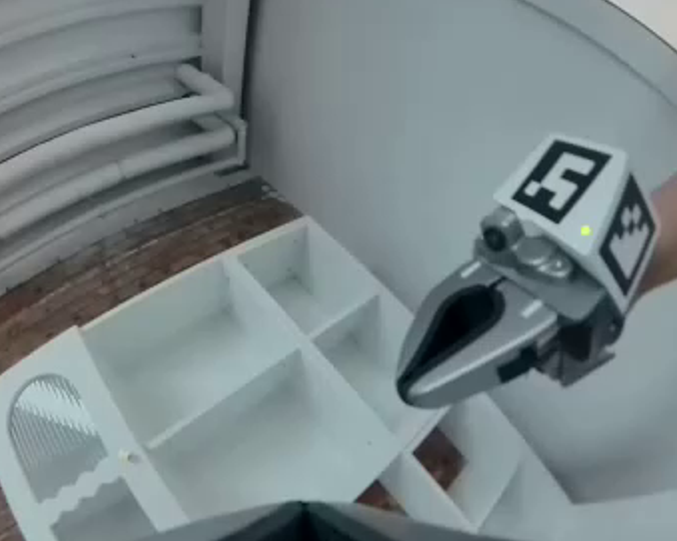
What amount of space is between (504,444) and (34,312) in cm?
159.2

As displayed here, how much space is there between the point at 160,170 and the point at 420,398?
1.38m

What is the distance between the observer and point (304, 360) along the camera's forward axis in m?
0.67

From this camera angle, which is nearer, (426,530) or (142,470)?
(426,530)

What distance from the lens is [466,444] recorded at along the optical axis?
817mm

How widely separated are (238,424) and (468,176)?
942 mm

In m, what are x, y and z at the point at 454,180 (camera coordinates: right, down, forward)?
(0.337, -0.269, 0.902)

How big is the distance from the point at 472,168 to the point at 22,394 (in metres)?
1.23

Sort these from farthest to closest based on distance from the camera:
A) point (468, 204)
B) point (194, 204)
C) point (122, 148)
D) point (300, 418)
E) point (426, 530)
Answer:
point (194, 204) > point (122, 148) > point (468, 204) > point (300, 418) > point (426, 530)

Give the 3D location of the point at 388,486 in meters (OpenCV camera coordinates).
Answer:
(0.158, 0.571, 0.684)

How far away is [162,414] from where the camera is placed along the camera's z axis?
644 millimetres

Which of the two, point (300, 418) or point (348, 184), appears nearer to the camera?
point (300, 418)

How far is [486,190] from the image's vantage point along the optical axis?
2.770ft

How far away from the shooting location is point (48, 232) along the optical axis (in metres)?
0.84

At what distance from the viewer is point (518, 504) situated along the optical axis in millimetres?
706

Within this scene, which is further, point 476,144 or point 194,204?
point 194,204

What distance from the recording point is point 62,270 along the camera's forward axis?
0.90 meters

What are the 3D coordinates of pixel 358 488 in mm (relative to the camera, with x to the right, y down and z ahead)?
(56, 433, 509)

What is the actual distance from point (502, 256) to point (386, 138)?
0.91 m

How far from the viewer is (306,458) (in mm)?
699

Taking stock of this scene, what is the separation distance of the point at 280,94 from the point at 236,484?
143.2cm

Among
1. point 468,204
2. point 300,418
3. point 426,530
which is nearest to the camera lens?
point 426,530

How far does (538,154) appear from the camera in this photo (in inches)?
8.30
